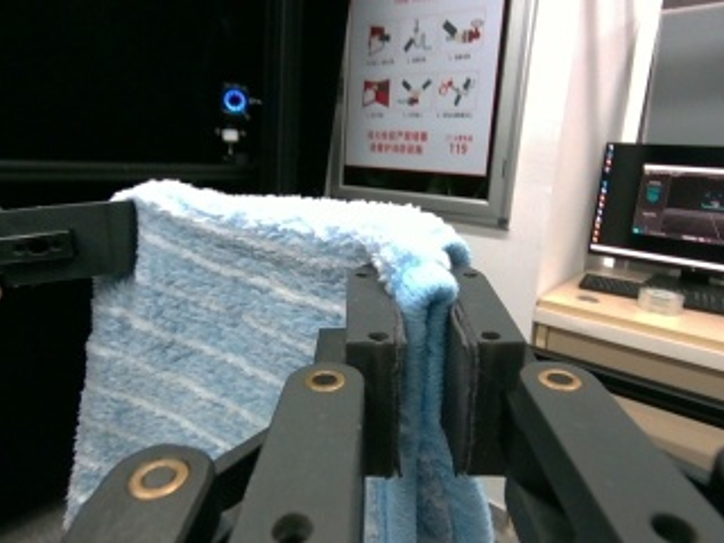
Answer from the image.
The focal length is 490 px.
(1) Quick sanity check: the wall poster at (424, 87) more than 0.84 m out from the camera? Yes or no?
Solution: yes
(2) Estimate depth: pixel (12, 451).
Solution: 133.0 cm
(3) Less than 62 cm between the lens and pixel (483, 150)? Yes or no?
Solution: no
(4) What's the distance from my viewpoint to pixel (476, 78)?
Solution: 128.5 cm
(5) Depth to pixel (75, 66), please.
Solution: 105.5 cm
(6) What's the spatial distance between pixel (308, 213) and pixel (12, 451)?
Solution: 158.9 cm
